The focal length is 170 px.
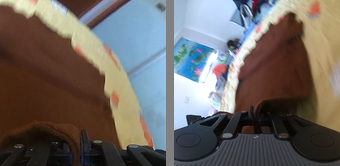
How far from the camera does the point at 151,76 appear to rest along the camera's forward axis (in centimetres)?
115.8

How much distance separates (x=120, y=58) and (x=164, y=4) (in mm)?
691

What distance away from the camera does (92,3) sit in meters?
2.695

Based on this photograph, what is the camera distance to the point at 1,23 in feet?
0.946

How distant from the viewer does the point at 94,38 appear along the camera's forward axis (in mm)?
890

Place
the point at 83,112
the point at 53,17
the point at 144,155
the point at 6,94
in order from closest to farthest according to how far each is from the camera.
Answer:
the point at 144,155
the point at 6,94
the point at 83,112
the point at 53,17

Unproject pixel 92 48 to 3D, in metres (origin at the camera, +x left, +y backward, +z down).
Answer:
(-0.043, -0.746, -0.157)

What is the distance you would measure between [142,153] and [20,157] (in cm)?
6.7

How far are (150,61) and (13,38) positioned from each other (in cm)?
111.9

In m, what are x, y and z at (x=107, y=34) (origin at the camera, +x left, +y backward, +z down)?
(-0.246, -1.615, -0.488)

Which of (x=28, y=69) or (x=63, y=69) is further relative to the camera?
(x=63, y=69)

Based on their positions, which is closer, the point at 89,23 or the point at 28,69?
the point at 28,69

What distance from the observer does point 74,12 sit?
273.9 cm

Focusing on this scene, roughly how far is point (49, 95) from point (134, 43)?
122.9 cm

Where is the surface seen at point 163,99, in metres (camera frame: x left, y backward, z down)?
(-0.558, -1.044, 0.104)

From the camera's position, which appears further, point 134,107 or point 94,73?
point 134,107

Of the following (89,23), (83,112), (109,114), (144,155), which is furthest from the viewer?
(89,23)

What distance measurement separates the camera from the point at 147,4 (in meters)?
1.402

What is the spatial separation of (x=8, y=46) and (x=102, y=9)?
2.642 m

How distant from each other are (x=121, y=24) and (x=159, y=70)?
0.655 meters

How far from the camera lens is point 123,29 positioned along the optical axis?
1.502 m

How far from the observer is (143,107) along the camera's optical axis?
112.3 centimetres

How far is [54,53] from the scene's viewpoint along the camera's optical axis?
0.405 metres
